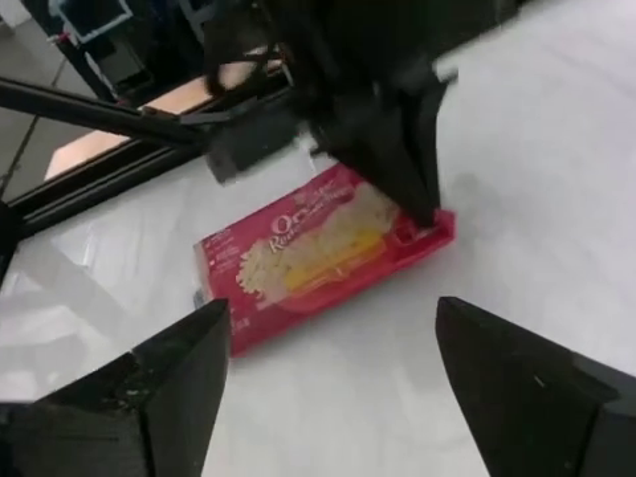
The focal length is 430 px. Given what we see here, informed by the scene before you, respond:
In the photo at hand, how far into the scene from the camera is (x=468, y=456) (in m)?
0.18

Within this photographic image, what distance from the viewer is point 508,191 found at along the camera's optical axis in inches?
10.28

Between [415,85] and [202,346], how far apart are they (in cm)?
18.2

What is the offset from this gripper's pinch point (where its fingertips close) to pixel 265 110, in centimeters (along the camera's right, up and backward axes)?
(-2.6, 7.5, -7.7)

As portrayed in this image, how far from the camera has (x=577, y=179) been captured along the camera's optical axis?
25.1 cm

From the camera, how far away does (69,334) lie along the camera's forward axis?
0.31 metres

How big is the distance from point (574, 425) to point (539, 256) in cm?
18.2

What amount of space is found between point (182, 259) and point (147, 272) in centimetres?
3.1

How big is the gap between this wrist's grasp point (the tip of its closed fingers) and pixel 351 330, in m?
0.13

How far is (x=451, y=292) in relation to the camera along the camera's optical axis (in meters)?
0.23

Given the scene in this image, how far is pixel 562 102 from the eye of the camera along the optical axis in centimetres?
29.1

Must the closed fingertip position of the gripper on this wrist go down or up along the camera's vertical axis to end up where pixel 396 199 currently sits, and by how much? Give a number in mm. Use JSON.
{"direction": "up", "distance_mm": 41}

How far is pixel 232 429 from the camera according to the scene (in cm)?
22.2

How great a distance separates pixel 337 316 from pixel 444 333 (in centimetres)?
14.4

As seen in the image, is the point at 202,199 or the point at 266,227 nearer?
the point at 266,227

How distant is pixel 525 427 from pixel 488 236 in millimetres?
184

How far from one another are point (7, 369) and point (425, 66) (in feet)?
1.17

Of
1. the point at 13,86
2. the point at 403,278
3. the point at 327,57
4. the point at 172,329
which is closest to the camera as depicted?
the point at 172,329

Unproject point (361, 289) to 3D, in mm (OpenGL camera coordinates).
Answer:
(24, -29, -243)

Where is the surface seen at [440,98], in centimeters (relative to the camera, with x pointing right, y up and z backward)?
(6.2, 7.2, -22.5)

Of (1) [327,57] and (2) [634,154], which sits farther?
(2) [634,154]

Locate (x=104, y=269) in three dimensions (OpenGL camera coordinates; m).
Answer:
(-0.179, -0.026, -0.346)

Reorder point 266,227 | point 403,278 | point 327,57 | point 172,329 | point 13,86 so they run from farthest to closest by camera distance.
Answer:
point 13,86 → point 266,227 → point 403,278 → point 327,57 → point 172,329

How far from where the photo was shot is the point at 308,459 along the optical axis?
0.20m

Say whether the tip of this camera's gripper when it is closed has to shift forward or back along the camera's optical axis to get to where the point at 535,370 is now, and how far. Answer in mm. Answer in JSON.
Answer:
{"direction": "back", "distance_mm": 38}

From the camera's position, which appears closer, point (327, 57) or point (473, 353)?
point (473, 353)

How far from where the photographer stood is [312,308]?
0.24 meters
